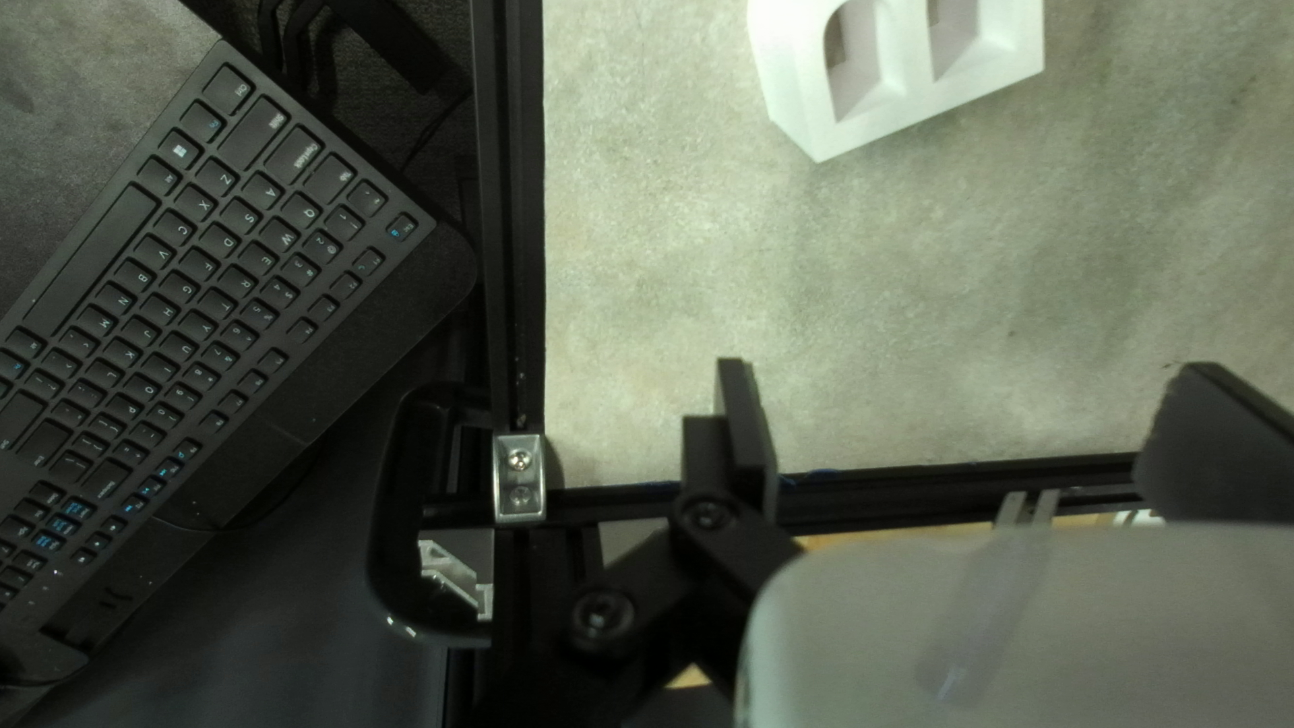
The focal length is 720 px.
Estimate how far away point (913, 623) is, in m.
0.071
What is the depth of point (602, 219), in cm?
23.5
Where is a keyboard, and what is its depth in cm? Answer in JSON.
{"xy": [213, 276], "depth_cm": 38.8}
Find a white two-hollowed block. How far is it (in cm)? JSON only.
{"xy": [869, 64], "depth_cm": 19.7}
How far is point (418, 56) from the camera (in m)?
0.993
